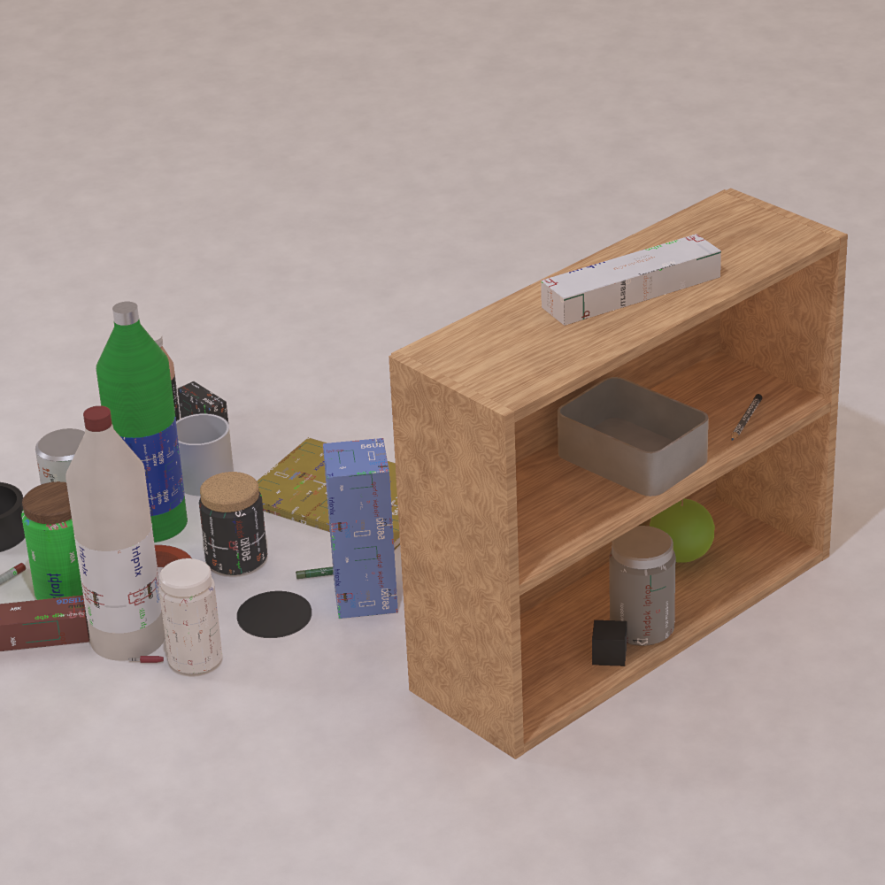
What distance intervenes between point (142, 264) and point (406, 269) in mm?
404

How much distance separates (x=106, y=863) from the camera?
2439 mm

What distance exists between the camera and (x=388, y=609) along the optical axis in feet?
9.13

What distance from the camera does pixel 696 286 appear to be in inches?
99.60

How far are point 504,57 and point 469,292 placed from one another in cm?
87.1

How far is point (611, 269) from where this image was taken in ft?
8.20

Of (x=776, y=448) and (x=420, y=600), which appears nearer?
(x=420, y=600)

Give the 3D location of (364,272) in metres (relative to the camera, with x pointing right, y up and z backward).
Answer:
(-0.117, 0.255, -3.517)

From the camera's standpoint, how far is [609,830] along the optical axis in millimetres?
2450

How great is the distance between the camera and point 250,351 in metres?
3.33

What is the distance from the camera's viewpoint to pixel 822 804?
2.47 meters

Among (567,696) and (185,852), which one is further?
(567,696)

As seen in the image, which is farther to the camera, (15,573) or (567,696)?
(15,573)

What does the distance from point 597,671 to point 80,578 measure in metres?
0.63

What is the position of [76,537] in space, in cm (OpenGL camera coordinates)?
(-41.5, -10.8, -266.6)

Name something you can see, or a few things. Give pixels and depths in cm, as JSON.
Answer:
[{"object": "block", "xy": [609, 642], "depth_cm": 264.6}, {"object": "bottle", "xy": [144, 414], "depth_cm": 283.6}]

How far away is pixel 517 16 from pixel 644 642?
6.385ft

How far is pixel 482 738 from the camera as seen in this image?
258.5 cm
